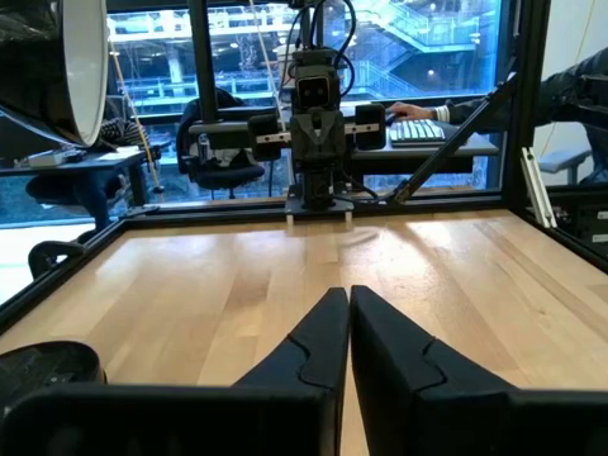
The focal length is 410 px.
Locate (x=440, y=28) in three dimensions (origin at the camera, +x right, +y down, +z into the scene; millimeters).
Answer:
(1074, -1573, 3210)

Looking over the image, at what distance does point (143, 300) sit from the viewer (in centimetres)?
51.6

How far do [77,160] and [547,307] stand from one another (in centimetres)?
212.1

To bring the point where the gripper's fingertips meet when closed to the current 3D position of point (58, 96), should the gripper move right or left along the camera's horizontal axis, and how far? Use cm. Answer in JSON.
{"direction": "left", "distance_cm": 16.4}

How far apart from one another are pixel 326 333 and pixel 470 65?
147.94 inches

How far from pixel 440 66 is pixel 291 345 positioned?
3664 mm

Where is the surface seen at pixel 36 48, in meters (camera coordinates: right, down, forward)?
(-0.160, -0.107, 0.246)

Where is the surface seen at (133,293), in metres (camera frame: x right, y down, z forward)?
(-0.222, 0.085, 0.535)

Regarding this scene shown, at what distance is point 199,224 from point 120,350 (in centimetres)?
37.8

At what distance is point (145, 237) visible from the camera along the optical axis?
2.408ft

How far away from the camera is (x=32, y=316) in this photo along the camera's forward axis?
49.1 cm

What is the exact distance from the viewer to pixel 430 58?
327.7cm

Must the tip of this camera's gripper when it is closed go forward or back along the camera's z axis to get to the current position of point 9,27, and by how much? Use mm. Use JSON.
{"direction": "forward", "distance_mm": 135}

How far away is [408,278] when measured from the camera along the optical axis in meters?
0.532

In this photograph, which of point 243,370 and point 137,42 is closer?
point 243,370

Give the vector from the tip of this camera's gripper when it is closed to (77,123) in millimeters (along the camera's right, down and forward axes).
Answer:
(-156, -87, 153)

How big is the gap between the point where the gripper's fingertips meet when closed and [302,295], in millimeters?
400

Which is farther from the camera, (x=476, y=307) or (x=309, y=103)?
(x=309, y=103)

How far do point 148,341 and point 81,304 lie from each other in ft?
0.465

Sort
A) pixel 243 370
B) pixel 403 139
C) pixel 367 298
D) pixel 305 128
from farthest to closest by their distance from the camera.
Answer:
pixel 403 139 > pixel 305 128 > pixel 243 370 > pixel 367 298

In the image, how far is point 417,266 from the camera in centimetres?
56.3

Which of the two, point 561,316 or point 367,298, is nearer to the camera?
point 367,298

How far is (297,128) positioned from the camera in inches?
22.91

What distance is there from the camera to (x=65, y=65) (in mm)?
247

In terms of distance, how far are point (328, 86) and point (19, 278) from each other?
2.747 meters

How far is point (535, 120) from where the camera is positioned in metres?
0.713

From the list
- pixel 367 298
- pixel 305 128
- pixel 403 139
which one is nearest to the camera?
pixel 367 298
